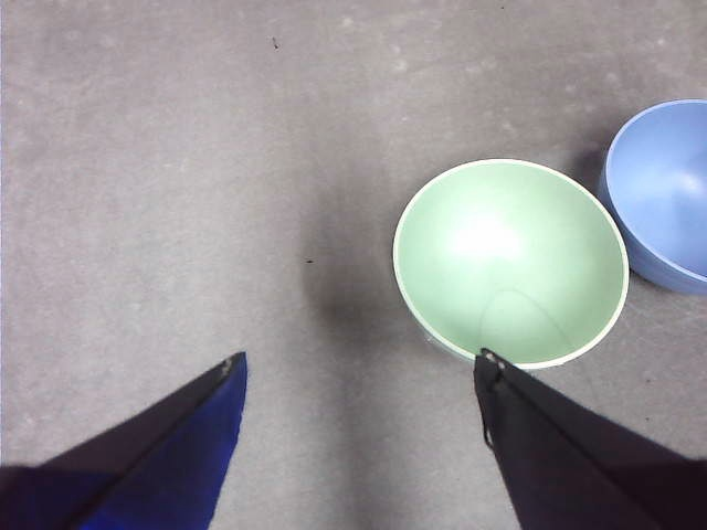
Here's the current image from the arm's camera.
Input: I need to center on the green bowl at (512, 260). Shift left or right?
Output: Right.
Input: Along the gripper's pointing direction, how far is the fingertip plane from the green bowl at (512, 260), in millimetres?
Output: Approximately 260 millimetres.
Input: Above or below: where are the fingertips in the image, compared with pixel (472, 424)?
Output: Above.
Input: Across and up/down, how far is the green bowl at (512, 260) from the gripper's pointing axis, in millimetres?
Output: 119 millimetres right and 64 millimetres down.
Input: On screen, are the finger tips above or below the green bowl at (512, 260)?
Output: Below.
